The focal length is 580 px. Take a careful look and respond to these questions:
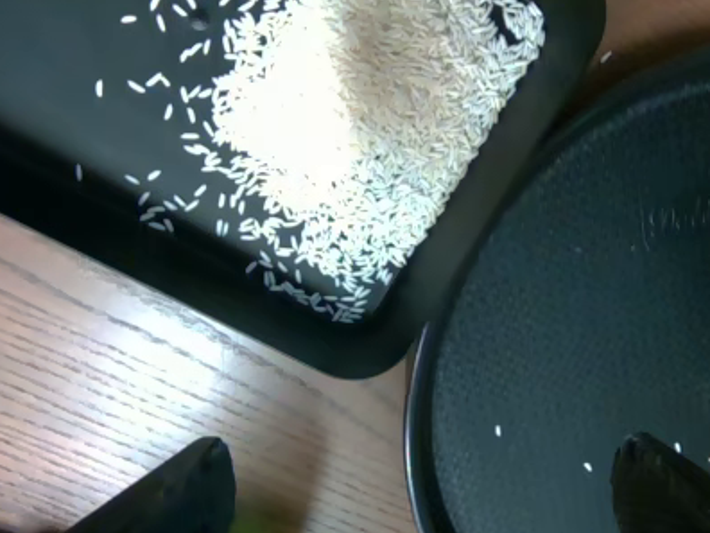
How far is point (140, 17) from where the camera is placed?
0.774 ft

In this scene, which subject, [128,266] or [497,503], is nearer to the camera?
[128,266]

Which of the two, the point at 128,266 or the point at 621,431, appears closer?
the point at 128,266

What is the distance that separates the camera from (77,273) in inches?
10.29

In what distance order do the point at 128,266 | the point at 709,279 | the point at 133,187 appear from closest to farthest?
the point at 128,266 → the point at 133,187 → the point at 709,279

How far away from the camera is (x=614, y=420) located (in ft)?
0.962

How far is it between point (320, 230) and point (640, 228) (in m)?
0.154

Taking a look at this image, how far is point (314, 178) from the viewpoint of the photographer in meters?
0.254

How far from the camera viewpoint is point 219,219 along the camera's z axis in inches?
10.11

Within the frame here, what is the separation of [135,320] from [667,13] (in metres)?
0.277

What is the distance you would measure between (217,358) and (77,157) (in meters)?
0.102

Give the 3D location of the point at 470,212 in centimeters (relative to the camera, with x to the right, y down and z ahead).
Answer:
(5.1, -2.4, 25.0)

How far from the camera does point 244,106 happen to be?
246 mm

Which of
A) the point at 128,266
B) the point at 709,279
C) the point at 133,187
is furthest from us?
the point at 709,279

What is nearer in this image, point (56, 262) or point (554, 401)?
point (56, 262)

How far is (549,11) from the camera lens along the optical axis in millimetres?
243

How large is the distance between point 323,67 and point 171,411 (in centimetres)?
16.9

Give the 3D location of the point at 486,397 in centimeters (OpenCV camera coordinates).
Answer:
(6.6, 6.5, 28.4)

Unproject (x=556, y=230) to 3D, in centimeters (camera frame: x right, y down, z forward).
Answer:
(9.5, -1.7, 26.5)

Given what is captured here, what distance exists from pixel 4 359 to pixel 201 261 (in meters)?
0.094

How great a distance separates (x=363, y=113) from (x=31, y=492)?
0.227 m

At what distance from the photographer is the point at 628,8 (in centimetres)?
24.8

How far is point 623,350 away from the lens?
11.18 inches
